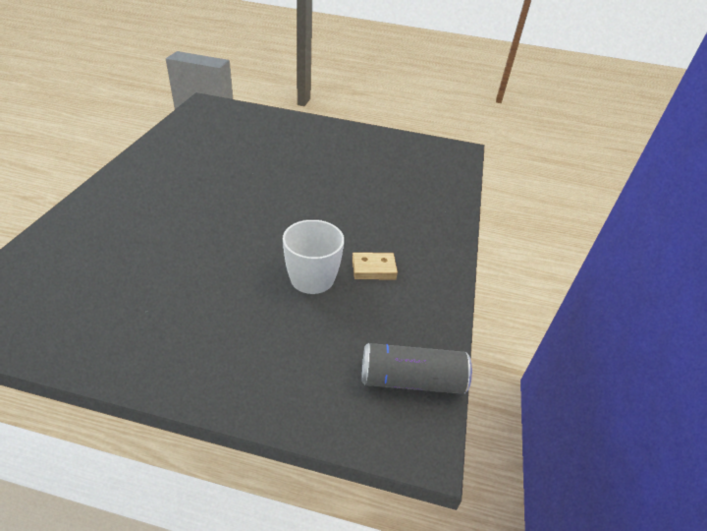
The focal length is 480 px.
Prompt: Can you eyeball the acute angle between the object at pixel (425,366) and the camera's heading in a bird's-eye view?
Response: 89°

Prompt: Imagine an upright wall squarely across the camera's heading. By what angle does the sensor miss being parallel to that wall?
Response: 42°

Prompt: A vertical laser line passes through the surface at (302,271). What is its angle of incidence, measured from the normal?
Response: 85°

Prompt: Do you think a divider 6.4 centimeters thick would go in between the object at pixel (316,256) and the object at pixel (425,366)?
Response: yes

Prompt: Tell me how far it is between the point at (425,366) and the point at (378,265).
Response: 22.8 centimeters

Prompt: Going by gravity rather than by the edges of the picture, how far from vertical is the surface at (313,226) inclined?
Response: 3°

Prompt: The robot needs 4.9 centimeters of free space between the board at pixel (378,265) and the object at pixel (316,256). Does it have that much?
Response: no

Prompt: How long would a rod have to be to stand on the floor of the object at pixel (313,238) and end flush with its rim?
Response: 7.6 centimeters

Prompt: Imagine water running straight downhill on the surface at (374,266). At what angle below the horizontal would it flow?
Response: 0°

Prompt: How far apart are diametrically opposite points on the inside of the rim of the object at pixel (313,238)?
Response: 8.4 centimeters

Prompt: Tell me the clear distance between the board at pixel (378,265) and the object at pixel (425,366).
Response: 15.8 centimeters

